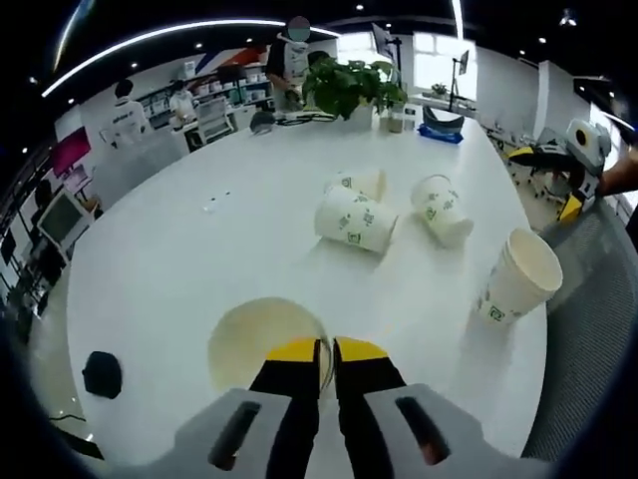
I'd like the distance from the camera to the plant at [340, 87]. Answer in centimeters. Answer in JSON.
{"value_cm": 55.4}
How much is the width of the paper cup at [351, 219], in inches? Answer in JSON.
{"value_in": 2.3}
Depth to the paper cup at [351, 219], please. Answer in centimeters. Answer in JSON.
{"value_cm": 23.0}
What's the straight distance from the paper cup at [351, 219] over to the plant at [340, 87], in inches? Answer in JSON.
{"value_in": 22.4}
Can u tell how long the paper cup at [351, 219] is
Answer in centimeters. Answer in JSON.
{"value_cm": 8.6}
